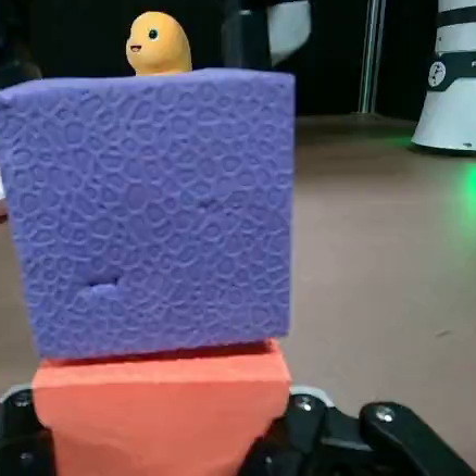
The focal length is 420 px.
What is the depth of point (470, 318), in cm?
22.9
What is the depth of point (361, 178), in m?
0.531
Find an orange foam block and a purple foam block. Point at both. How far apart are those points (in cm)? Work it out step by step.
Orange foam block: pixel (162, 412), depth ≈ 9.2 cm
Purple foam block: pixel (145, 210), depth ≈ 8.1 cm
Offset in the image plane ≈ 4.4 cm
Depth offset = 9.2 - 8.1 = 1.1 cm
Straight-line distance = √(offset in the image plane² + depth offset²) = √(4.4² + 1.1²) = 4.5 cm
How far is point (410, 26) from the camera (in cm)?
108.1
